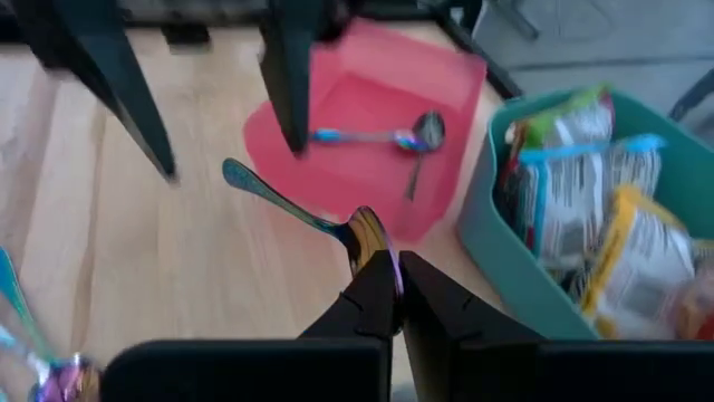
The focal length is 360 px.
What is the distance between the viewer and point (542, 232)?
28.4 centimetres

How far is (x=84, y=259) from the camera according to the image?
27.9 centimetres

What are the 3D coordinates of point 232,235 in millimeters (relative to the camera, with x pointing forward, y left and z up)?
(313, 109, -28)

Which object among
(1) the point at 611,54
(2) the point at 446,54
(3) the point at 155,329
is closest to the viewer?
(3) the point at 155,329

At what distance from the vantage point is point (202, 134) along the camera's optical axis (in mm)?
378

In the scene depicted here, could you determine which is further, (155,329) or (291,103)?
(155,329)

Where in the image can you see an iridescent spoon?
[292,209]

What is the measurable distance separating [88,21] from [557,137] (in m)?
0.297

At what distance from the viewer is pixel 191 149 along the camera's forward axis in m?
0.364

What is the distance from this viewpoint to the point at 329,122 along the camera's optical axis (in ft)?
1.387

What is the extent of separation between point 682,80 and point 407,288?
3478 millimetres

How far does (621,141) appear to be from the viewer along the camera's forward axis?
1.100 feet

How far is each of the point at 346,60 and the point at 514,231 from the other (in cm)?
30.1

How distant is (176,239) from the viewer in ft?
0.990

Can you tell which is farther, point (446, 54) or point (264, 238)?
point (446, 54)

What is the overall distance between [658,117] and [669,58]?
338.4 cm

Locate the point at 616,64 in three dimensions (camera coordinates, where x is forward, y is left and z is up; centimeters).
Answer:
(255.0, -183.0, 98.4)

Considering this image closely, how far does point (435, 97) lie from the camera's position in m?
0.480
